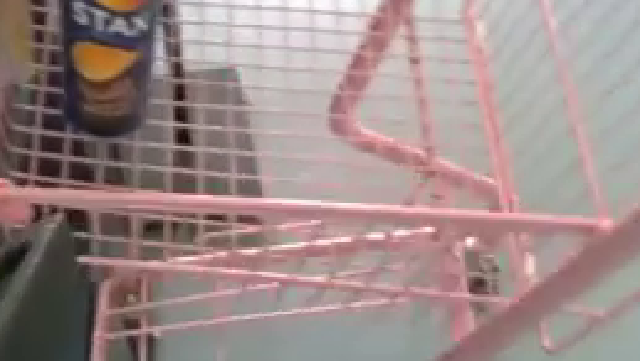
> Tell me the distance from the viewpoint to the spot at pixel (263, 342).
Roughly 1.175 m.
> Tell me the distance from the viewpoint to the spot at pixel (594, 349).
Roughly 1.265 m.
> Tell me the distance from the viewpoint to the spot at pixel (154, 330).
Roughly 1.089 m.
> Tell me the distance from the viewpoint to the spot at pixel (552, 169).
Roughly 1.468 m.
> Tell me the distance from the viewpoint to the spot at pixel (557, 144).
Roughly 1.490 m.
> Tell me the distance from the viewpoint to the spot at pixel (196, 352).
Roughly 1.151 m.
